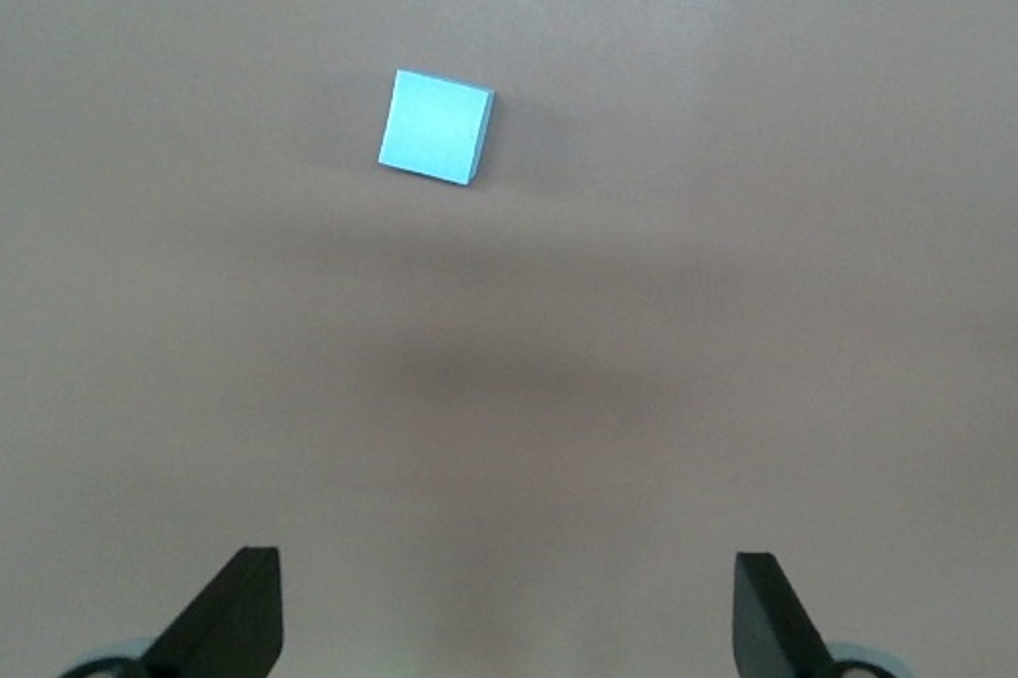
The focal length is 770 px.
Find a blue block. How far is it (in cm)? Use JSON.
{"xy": [437, 127], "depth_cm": 49.8}
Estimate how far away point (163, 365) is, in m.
0.593
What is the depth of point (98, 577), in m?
0.641
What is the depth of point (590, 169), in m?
0.560
